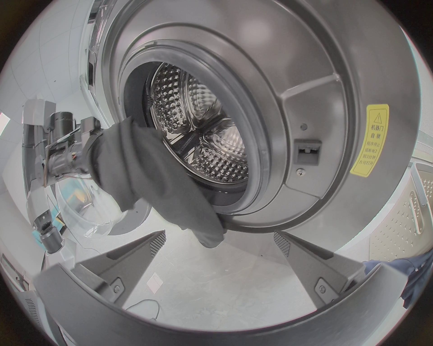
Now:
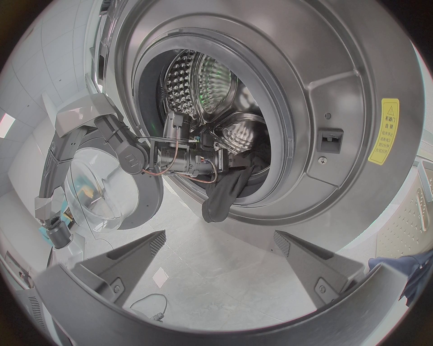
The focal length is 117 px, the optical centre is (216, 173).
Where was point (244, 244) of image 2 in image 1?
[234, 249]
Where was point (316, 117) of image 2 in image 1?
[292, 128]
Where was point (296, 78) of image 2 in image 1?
[268, 87]
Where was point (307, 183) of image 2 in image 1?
[287, 194]
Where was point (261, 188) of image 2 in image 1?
[242, 198]
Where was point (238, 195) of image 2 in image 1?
[222, 203]
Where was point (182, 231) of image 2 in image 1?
[173, 236]
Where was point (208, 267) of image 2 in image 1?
[199, 273]
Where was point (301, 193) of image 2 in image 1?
[282, 203]
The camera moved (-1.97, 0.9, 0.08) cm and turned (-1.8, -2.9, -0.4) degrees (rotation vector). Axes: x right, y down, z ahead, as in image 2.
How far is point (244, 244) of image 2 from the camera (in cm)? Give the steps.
Same point in image 1: (234, 249)
Lens distortion: too large to triangulate
Depth by eye ≈ 44.4 cm
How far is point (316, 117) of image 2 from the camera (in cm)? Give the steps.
Same point in image 1: (292, 128)
Lens distortion: too large to triangulate
Depth by eye ≈ 7.0 cm
